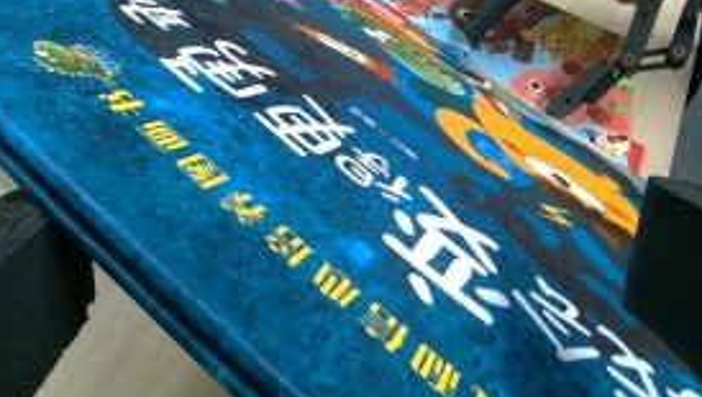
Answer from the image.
| the spot at pixel (162, 303) z distance from camera (centimeters) | 6.6 |
| sensor-to-spot at pixel (687, 24) distance (centimeters) | 28.2 |
| the spot at pixel (605, 62) camera depth (centimeters) | 30.3 |
